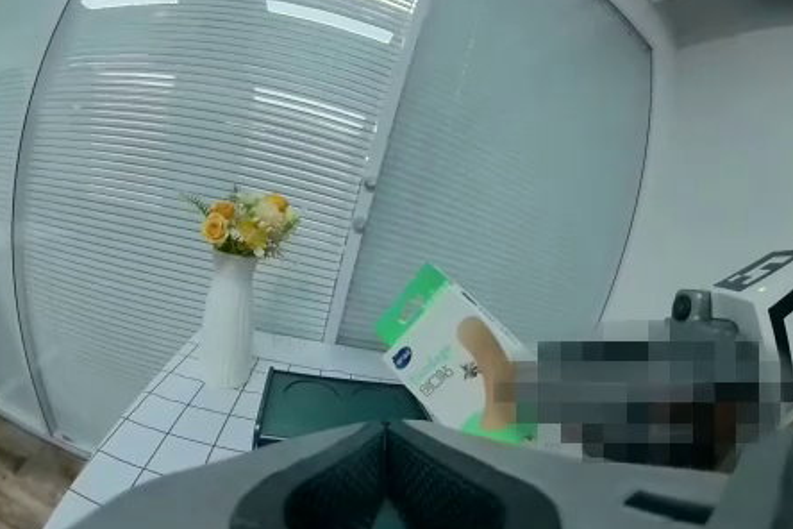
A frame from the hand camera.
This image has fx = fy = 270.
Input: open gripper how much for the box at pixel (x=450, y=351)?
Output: 6.9 cm
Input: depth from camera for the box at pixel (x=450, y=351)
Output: 15.6 cm
